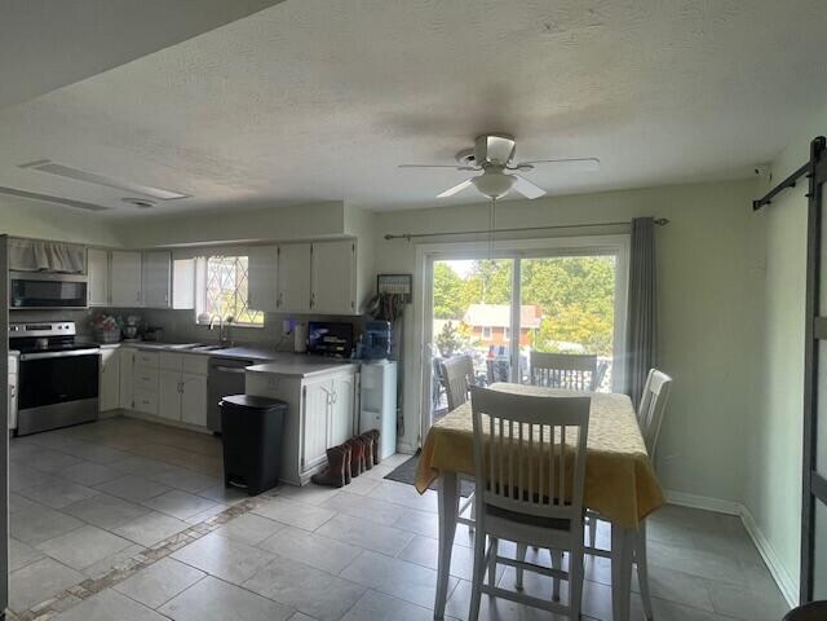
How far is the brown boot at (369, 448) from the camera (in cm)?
381.5
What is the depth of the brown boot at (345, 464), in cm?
351.2
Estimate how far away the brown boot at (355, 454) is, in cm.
365.6
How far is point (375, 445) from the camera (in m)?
3.922
